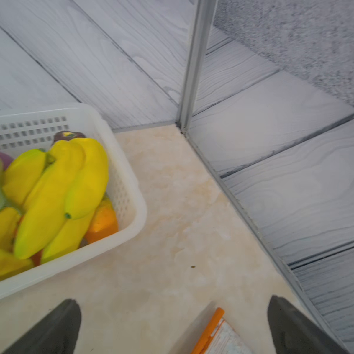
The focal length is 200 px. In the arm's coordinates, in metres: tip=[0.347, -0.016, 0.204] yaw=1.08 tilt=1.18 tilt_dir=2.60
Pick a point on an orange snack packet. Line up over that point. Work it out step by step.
Orange snack packet: pixel (213, 337)
Going straight down, the gripper lands at: (155, 343)
Gap right in the picture ≈ 0.071 m
Gap up in the picture ≈ 0.006 m
Picture right, in the arm's axes = (cos(yaw), sin(yaw)) = (cos(1.08), sin(1.08)) = (0.471, 0.882)
Picture up, in the arm's axes = (-sin(yaw), cos(yaw)) = (-0.882, 0.471)
Move = gap right × picture right + gap up × picture up = 0.071 × (0.471, 0.882) + 0.006 × (-0.882, 0.471) = (0.028, 0.065) m
Goal = tip + move = (0.347, -0.016) + (0.028, 0.065) = (0.375, 0.049) m
Length of the move = √(0.028² + 0.065²) = 0.071 m
Lined up to begin with (within 0.02 m)? 0.071 ≥ 0.02, so no
